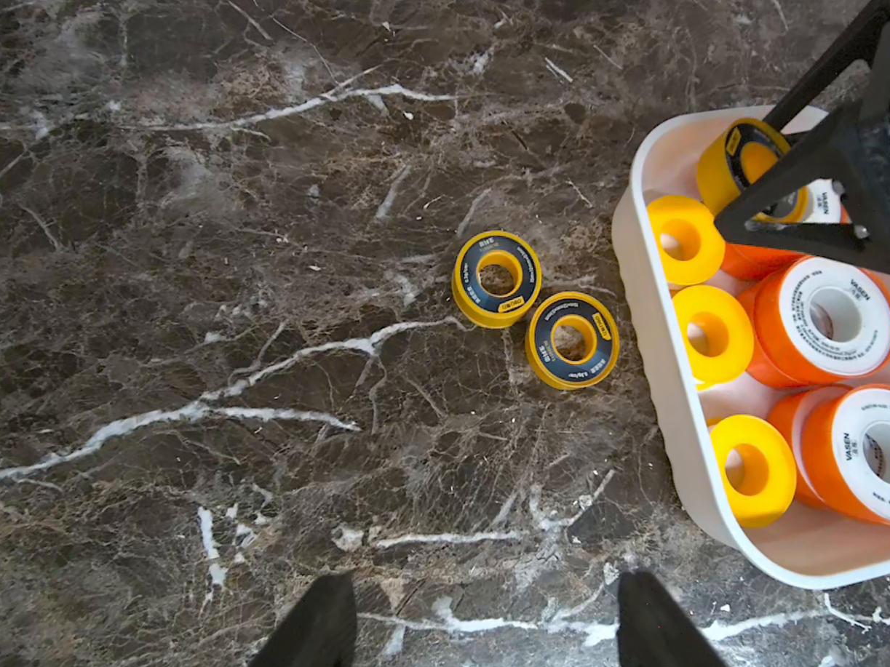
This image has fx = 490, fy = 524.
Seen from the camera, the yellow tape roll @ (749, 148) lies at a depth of 24.6 centimeters.
